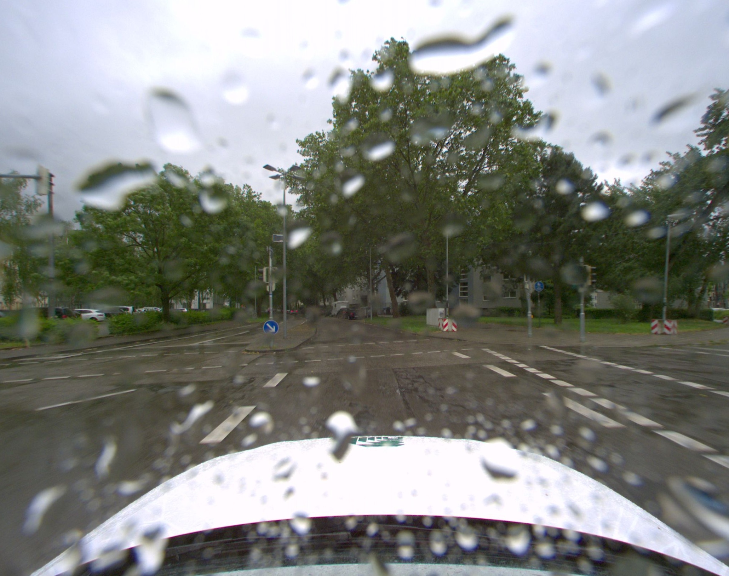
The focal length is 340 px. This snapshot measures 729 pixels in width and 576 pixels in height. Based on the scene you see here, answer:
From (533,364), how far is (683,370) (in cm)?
304

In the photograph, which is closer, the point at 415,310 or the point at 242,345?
the point at 242,345

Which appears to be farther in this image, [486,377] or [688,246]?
[688,246]

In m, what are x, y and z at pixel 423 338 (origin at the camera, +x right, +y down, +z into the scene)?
(2.92, 2.44, 16.61)

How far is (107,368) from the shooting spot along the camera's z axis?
9.57 meters

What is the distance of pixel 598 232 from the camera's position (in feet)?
60.7

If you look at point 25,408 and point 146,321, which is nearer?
point 25,408

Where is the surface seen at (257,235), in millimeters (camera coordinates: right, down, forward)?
(-8903, -4251, 29142)

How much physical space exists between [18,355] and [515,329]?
22.3 m

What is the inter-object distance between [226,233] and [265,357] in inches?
697

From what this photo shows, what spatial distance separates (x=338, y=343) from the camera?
1556 cm

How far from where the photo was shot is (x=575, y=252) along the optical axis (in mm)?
18173

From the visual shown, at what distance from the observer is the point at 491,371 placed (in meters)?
7.69

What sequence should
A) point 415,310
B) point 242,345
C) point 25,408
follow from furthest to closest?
point 415,310 > point 242,345 > point 25,408

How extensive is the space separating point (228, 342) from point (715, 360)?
1526cm

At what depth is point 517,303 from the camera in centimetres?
5083

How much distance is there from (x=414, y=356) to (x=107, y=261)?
2362 centimetres

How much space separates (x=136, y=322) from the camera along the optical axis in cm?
2283

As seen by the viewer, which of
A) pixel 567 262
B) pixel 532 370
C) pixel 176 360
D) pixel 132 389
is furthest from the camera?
pixel 567 262

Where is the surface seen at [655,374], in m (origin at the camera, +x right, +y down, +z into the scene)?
(6.11, 1.79, 6.99)

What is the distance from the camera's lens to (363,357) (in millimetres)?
10425

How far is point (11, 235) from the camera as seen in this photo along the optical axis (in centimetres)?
2550

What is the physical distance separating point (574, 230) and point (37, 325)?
26.8 meters
